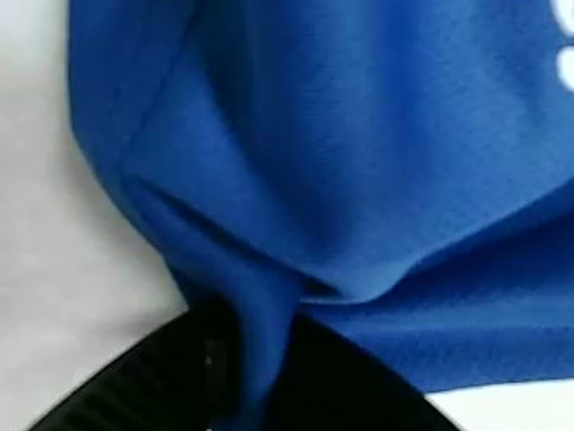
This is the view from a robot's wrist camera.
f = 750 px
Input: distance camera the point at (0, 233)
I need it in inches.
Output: 4.5 in
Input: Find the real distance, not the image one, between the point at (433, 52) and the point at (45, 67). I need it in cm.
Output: 5.2 cm
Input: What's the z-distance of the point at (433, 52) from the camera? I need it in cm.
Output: 9.7 cm
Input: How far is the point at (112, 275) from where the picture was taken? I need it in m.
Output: 0.119 m
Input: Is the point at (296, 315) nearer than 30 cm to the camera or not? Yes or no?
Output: yes
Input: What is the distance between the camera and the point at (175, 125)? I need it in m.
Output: 0.103 m
